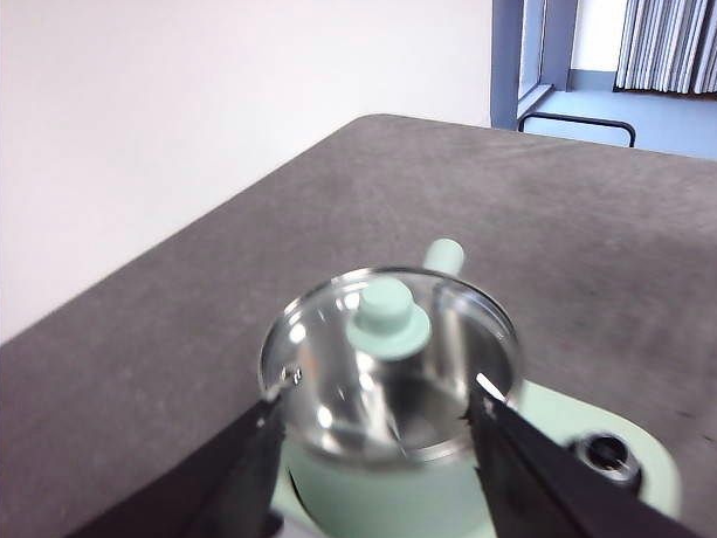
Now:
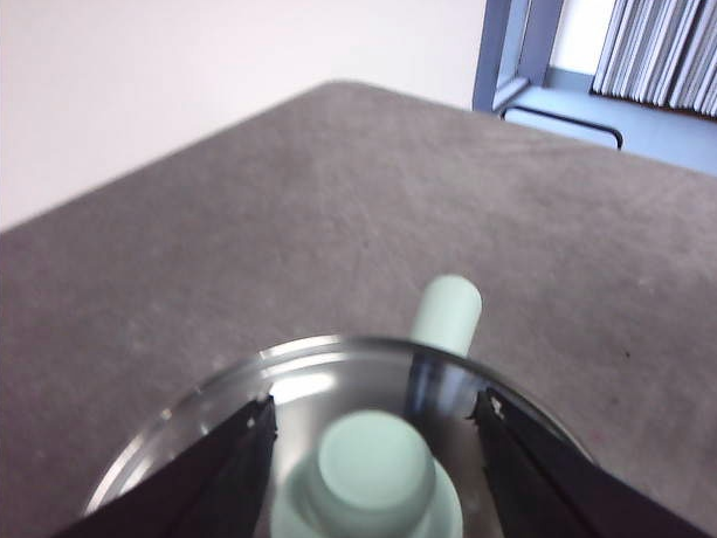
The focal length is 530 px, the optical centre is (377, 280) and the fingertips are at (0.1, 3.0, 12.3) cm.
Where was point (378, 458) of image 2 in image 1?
[389, 294]
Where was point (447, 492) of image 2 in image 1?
[423, 314]
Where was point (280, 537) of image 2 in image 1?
[351, 336]
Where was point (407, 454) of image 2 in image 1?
[402, 293]
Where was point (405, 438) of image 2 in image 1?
[400, 287]
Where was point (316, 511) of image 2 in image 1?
[365, 319]
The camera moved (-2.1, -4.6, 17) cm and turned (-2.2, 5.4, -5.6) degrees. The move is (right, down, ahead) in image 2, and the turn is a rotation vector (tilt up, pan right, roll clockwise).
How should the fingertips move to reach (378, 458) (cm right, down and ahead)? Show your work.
Match in image 1: (389, 294)
Lens distortion: small
With the camera's turn undone = (389, 294) rotated by (2.2, -5.4, 5.6) degrees = (339, 272)
Shift in y = 272 - 458 = -186 px
Pixels from centre = 272 - 280 = -8 px
Depth = (focal length * move down - pixels from centre * move ahead) / shift = (530 * (-4.6) - (-8) * 17) / (-186) = (-2438 - (-136)) / (-186) = -2302 / (-186) = 12.4 cm
Right of the camera = (x - centre x) * depth / focal length = (378 - 377) * 12.4 / 530 = 0.0 cm
Down from the camera = (y - centre y) * depth / focal length = (458 - 280) * 12.4 / 530 = 4.2 cm
Offset = (right, down, depth) - fingertips = (0.0, 4.2, 12.4) - (0.1, 3.0, 12.3) = (-0.1, 1.2, 0.1) cm
Between the fingers? maybe
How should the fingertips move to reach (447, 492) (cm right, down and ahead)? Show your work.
Match in image 1: (423, 314)
Lens distortion: small
With the camera's turn undone = (423, 314) rotated by (2.2, -5.4, 5.6) degrees = (370, 295)
Shift in y = 295 - 492 = -197 px
Pixels from centre = 295 - 280 = 15 px
Depth = (focal length * move down - pixels from centre * move ahead) / shift = (530 * (-4.6) - 15 * 17) / (-197) = (-2438 - 255) / (-197) = -2693 / (-197) = 13.7 cm
Right of the camera = (x - centre x) * depth / focal length = (447 - 377) * 13.7 / 530 = 1.8 cm
Down from the camera = (y - centre y) * depth / focal length = (492 - 280) * 13.7 / 530 = 5.5 cm
Offset = (right, down, depth) - fingertips = (1.8, 5.5, 13.7) - (0.1, 3.0, 12.3) = (1.7, 2.5, 1.4) cm
Between the fingers? no
